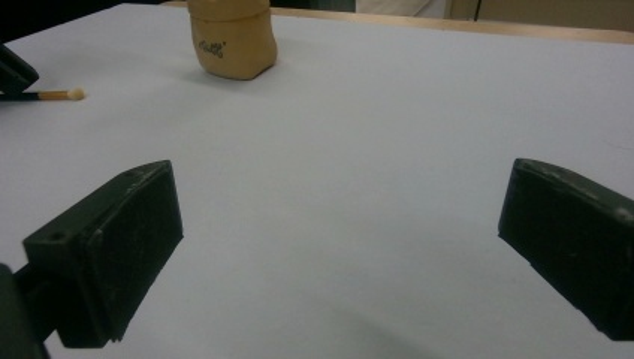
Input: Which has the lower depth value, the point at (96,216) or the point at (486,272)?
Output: point at (96,216)
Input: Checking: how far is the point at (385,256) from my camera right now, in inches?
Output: 6.4
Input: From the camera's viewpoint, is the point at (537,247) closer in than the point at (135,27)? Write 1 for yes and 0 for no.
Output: 1
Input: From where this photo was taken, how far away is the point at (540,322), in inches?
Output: 5.2
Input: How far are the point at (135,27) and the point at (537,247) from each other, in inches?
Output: 23.6
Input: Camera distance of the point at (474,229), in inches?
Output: 6.6
